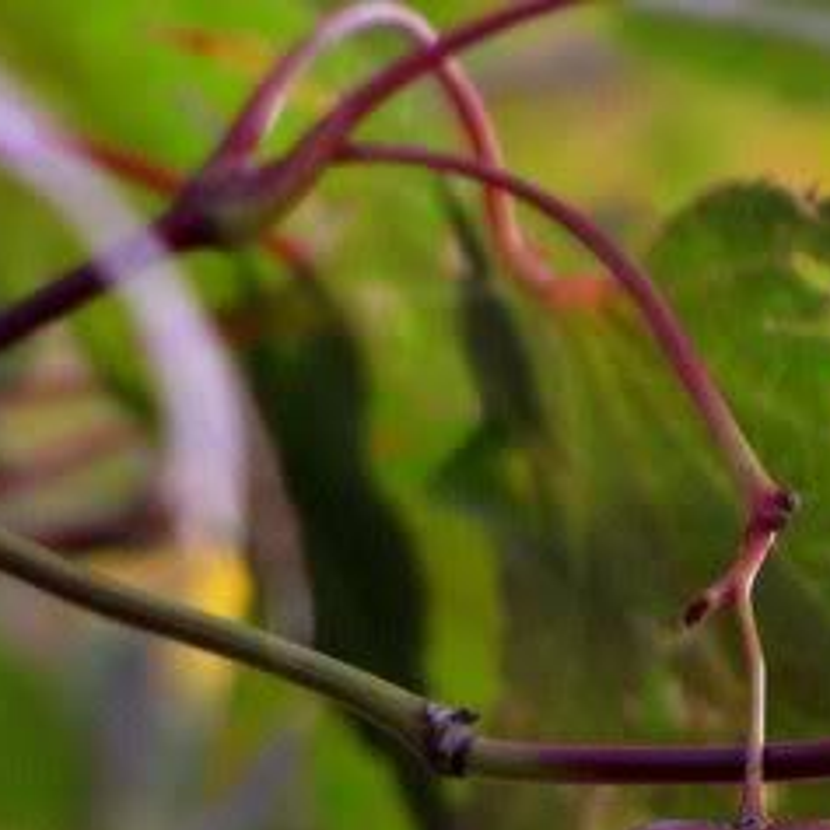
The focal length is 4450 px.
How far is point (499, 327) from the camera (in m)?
0.192
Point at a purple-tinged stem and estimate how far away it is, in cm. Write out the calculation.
Pixel: (621, 274)
Edges: (341, 145), (779, 488)
Apparent size = sqrt((779 - 341)^2 + (488 - 145)^2) = 556 px
Actual size ≈ 2.1 cm
Distance = focal length * actual size / apparent size = 4450 * 2.1 / 556 = 16.8 cm
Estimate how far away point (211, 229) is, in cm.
17.6
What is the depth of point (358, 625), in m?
0.194
